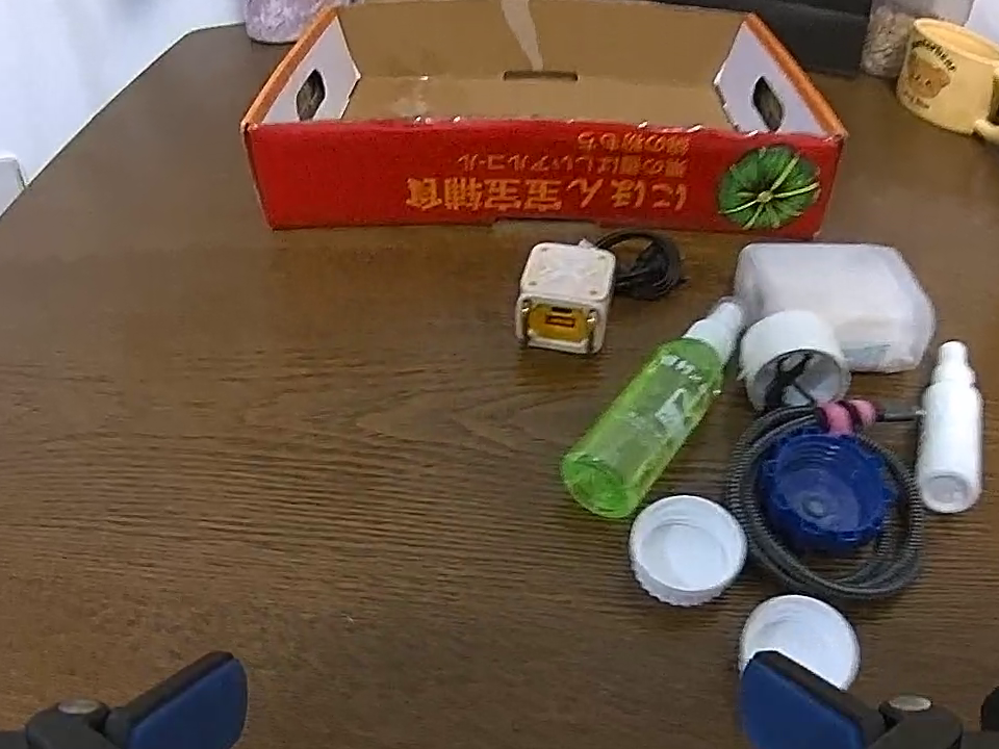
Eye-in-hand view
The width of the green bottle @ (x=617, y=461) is 31mm.
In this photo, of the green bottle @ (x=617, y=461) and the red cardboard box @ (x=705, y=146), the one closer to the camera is the green bottle.
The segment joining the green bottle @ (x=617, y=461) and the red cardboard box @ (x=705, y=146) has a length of 203mm.
